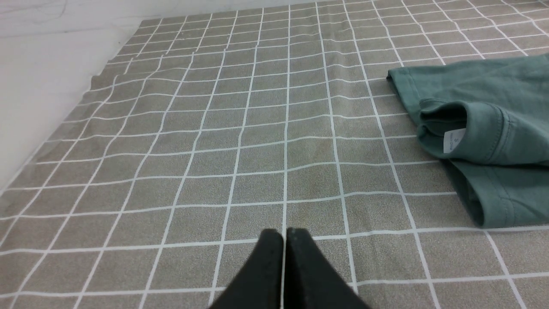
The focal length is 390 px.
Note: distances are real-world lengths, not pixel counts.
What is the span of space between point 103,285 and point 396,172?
0.246 meters

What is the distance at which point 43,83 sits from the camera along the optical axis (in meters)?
0.585

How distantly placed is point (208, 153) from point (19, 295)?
19.0 centimetres

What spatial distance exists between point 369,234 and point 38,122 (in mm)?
430

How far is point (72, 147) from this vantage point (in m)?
0.427

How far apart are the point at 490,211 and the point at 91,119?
0.431 meters

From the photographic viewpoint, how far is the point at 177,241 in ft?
0.994

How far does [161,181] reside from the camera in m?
0.362

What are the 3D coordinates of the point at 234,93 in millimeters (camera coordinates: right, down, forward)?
(-51, -82, 479)

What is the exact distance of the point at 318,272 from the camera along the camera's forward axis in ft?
0.289

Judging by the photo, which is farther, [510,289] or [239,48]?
[239,48]

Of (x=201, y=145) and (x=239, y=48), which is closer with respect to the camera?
(x=201, y=145)

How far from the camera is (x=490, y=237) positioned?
271 millimetres

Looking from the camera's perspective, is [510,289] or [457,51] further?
[457,51]

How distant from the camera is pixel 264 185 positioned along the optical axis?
1.120 ft

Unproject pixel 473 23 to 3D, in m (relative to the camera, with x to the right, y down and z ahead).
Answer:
(0.279, -0.192, 0.551)

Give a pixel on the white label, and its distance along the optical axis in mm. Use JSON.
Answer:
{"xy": [453, 140], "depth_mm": 295}

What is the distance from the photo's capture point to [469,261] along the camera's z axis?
0.846ft
